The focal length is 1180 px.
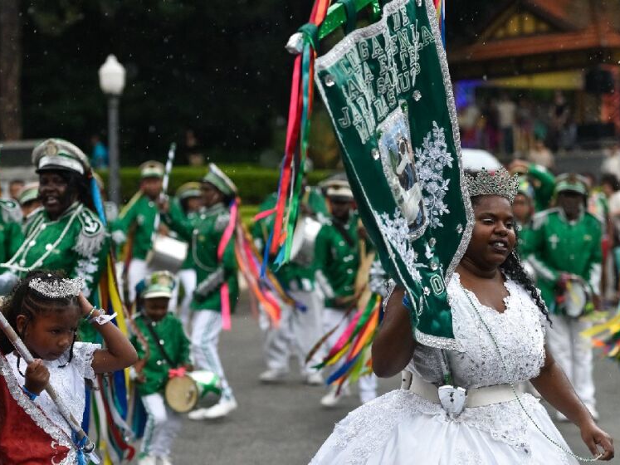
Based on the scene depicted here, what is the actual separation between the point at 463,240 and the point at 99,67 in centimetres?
2684

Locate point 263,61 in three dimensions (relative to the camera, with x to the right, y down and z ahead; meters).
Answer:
(-1.08, -3.96, 27.39)

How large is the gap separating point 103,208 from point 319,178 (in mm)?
20133

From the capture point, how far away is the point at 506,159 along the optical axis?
2534 cm

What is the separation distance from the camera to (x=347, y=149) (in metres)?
2.89

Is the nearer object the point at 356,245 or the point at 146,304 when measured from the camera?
the point at 146,304

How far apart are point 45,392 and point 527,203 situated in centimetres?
673

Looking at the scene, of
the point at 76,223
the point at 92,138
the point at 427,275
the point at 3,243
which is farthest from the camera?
the point at 92,138

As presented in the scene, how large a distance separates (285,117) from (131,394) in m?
23.1

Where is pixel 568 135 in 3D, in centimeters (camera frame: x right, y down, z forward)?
(557, -208, 2538)

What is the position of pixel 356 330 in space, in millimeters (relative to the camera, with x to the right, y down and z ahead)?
(342, 718, 8681)

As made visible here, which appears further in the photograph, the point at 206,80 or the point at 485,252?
the point at 206,80

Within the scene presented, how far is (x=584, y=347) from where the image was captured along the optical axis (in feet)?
30.5

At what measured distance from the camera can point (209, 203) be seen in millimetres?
10341

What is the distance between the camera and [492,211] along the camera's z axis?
3820mm

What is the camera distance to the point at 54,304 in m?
4.13

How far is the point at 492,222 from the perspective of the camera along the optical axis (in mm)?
3826

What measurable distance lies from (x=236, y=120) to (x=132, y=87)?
2691mm

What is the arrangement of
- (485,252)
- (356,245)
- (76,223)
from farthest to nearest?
(356,245), (76,223), (485,252)

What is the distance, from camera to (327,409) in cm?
942

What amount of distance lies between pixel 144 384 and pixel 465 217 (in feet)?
13.9

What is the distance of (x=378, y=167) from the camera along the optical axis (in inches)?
117

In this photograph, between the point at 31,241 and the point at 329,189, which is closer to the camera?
the point at 31,241
